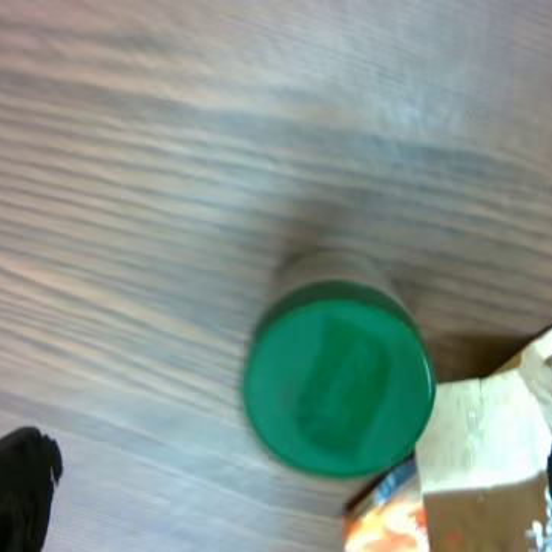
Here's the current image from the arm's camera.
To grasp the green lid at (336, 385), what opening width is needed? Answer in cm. 6.3 centimetres
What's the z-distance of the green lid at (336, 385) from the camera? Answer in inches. 6.4 inches
